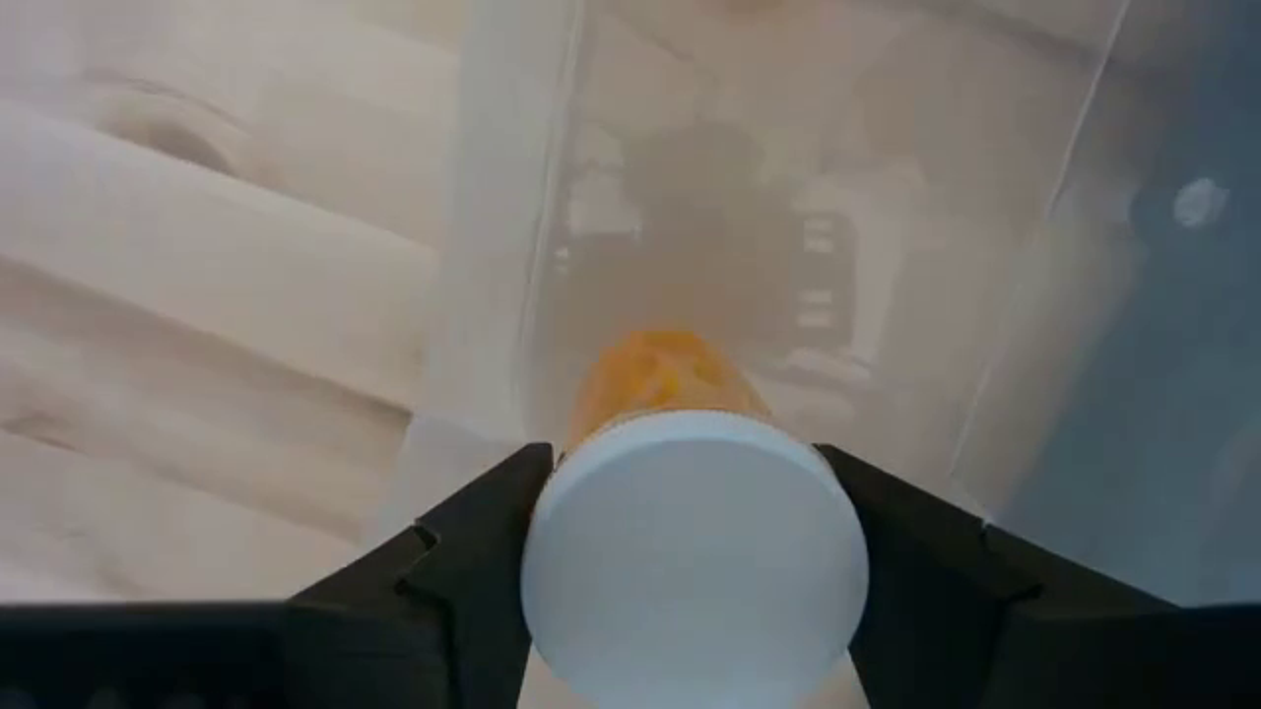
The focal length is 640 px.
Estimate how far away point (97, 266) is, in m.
0.168
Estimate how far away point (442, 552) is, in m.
0.067
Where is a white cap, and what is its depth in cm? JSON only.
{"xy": [694, 570], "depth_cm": 7.7}
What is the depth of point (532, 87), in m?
0.149
